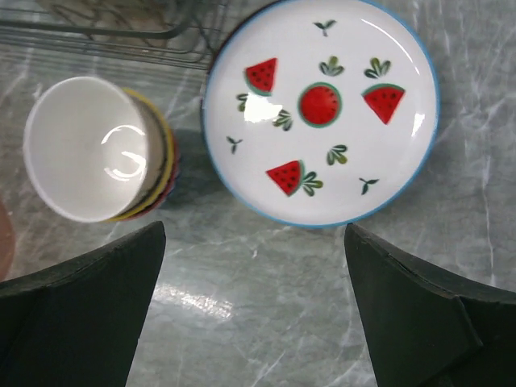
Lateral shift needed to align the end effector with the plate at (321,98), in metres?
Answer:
Right: 0.056 m
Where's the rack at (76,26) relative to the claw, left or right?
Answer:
Left
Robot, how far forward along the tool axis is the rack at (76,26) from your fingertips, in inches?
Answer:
13.8 in
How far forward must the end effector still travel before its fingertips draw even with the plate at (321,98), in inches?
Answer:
6.7 in
